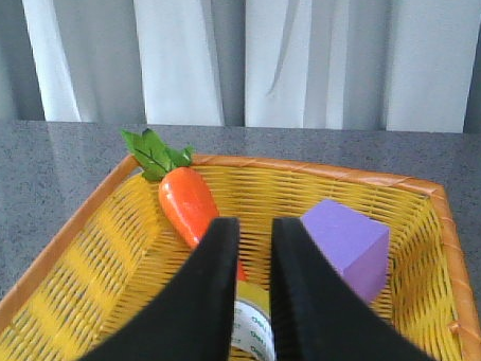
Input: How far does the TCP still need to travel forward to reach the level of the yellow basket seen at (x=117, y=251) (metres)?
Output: 0.257 metres
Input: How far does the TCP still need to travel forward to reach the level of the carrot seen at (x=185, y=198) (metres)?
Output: 0.293 metres
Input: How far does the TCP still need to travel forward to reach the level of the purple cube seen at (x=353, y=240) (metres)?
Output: 0.231 metres
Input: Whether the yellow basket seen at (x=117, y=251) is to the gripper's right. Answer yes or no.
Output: no
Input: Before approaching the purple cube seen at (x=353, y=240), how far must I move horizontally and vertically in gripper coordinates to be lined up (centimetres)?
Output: right: 6.8 centimetres, then down: 14.0 centimetres
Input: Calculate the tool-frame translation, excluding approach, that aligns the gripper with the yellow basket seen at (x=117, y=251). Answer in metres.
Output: left: 0.114 metres, then down: 0.167 metres
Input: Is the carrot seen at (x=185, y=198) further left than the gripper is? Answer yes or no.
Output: yes
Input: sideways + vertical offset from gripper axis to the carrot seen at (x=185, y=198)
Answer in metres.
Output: left: 0.063 metres, then down: 0.139 metres
